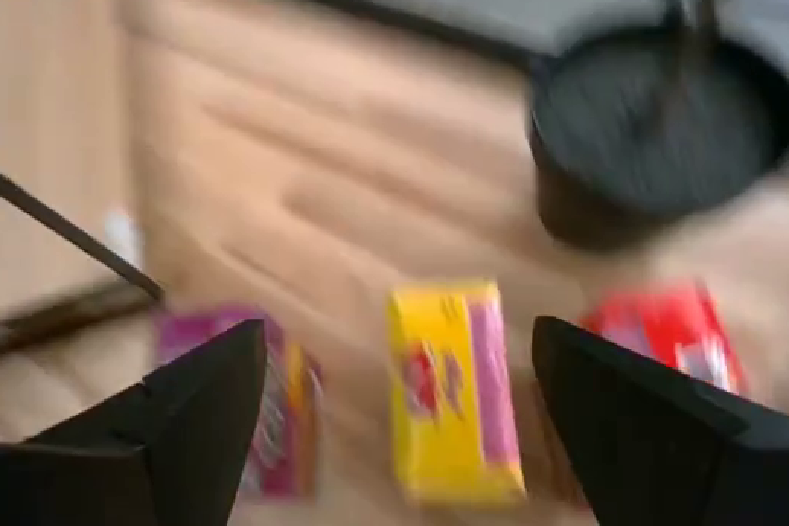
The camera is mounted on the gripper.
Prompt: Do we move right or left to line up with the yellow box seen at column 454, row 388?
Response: Right.

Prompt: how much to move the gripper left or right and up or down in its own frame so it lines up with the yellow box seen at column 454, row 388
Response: Right by 2.0cm, then down by 4.2cm.

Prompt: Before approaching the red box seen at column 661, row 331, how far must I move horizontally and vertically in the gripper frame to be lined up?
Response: Right by 9.1cm, then down by 2.7cm.

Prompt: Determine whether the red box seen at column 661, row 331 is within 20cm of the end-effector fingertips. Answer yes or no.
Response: Yes.

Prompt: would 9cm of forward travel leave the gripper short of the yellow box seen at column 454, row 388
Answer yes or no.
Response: No.

